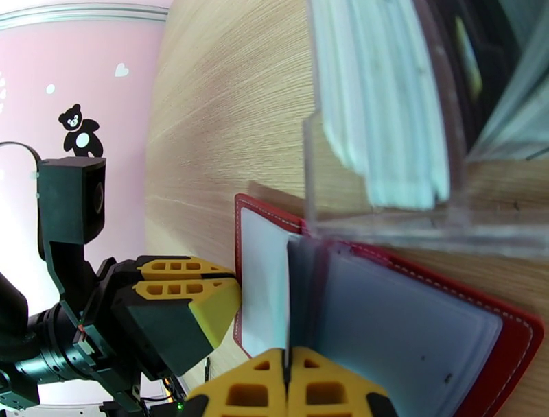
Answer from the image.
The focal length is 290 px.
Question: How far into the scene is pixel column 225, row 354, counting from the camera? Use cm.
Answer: About 21.6cm

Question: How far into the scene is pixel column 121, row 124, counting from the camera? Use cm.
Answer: About 52.8cm

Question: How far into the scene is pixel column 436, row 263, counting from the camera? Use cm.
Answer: About 7.8cm

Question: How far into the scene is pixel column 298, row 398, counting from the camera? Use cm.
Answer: About 6.0cm

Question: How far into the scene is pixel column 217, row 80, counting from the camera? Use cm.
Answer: About 21.0cm

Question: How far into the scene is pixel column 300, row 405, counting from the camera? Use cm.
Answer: About 5.7cm

